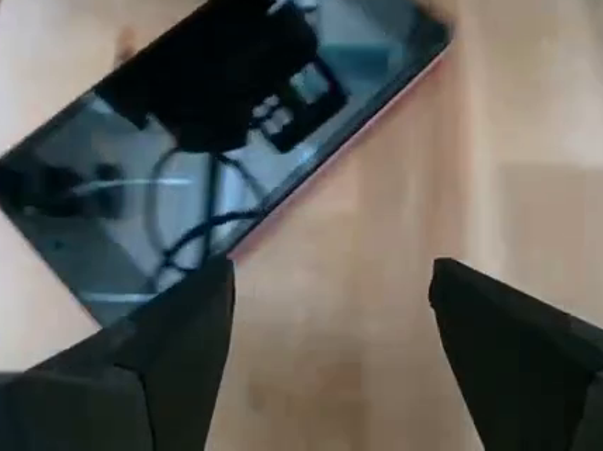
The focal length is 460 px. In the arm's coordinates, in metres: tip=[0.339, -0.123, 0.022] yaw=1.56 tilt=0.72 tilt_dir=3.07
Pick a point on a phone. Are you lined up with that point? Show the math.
Phone: pixel (208, 142)
Spot straight below the gripper: (327, 300)
Error right in the picture ~ -0.038 m
Error up in the picture ~ 0.051 m
Picture right, in the arm's axes = (cos(yaw), sin(yaw)) = (cos(1.56), sin(1.56)) = (0.011, 1.000)
Picture up, in the arm's axes = (-sin(yaw), cos(yaw)) = (-1.000, 0.011)
Move = error right * picture right + error up * picture up = -0.038 * (0.011, 1.000) + 0.051 * (-1.000, 0.011) = (-0.051, -0.037) m
Goal = tip + move = (0.339, -0.123) + (-0.051, -0.037) = (0.288, -0.160) m
Distance to move = sqrt((-0.051)**2 + (-0.037)**2) = 0.063 m
Lined up (within 0.02 m)? 0.063 >= 0.02, so no
